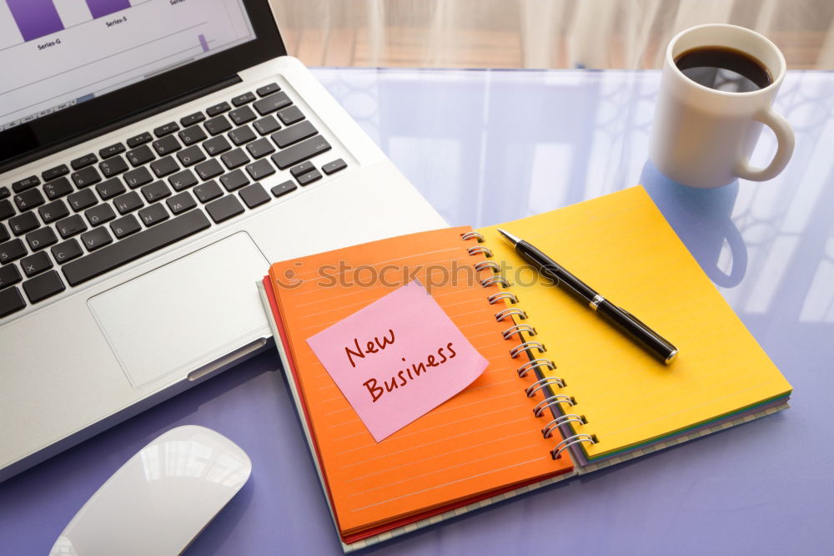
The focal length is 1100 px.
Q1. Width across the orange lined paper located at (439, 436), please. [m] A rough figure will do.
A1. 0.15 m

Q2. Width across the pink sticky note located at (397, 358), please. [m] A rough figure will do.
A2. 0.07 m

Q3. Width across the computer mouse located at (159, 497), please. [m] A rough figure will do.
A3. 0.05 m

